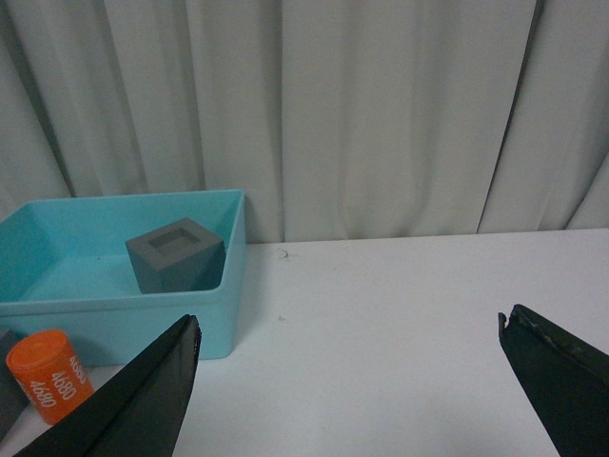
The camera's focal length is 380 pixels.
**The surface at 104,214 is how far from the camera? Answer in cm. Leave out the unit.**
56.5

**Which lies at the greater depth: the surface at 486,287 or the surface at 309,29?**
surface at 486,287

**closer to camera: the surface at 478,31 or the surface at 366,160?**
surface at 478,31

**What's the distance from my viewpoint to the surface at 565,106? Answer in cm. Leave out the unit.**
49.9

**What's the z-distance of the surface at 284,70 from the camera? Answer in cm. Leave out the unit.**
46.3

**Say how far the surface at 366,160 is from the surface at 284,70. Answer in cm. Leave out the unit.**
17.1

